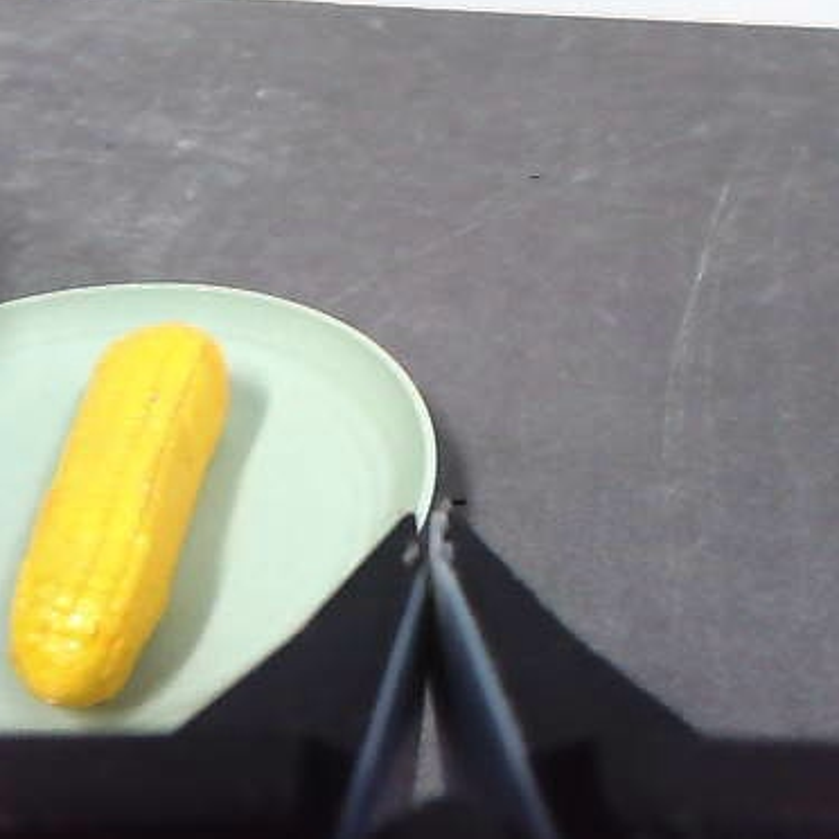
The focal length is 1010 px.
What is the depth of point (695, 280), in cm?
43.2
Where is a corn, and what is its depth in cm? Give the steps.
Location: (93, 583)
Edges: (48, 490), (183, 534)
Size in the image = √((183 − 48)² + (534 − 490)²) = 142 px
Actual size ≈ 3.6 cm
Depth = focal length × actual size / size in the image = 1010 × 3.6 / 142 = 25.6 cm
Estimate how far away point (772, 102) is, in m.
0.61
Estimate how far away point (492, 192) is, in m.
0.50
